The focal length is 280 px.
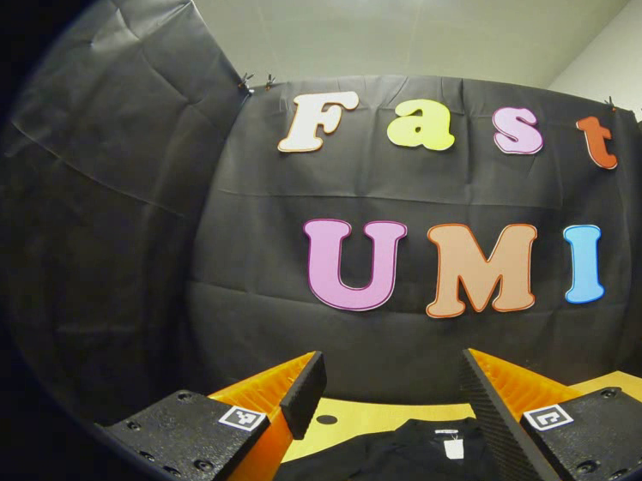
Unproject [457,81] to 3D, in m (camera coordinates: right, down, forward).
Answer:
(0.500, -0.725, 0.807)

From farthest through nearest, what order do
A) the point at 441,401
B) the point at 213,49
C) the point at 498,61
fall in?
the point at 498,61 > the point at 213,49 > the point at 441,401

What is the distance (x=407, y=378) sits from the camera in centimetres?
68.0

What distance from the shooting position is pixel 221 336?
0.863 metres

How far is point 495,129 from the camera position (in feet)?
2.351

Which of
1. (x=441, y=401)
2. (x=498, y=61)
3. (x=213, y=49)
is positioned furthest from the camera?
(x=498, y=61)

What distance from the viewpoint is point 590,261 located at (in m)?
0.520

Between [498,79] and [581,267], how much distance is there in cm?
215.5

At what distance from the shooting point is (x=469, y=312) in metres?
0.658

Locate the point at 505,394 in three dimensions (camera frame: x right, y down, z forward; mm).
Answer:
(70, 77, 77)

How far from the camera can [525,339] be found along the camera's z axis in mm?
581

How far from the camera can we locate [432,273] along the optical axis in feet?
2.338

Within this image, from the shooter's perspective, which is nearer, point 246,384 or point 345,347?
point 246,384

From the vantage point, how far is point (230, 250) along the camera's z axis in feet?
3.054

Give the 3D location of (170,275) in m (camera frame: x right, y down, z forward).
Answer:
(-0.528, 0.140, 0.826)

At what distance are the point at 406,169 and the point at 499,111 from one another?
45.4 cm

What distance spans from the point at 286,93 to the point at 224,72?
1.056 ft

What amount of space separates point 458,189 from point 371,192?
27.5cm

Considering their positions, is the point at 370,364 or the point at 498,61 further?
the point at 498,61

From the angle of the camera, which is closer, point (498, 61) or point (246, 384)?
point (246, 384)

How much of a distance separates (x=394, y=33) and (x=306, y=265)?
2117 millimetres

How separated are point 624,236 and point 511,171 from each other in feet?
1.646

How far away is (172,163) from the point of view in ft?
2.521
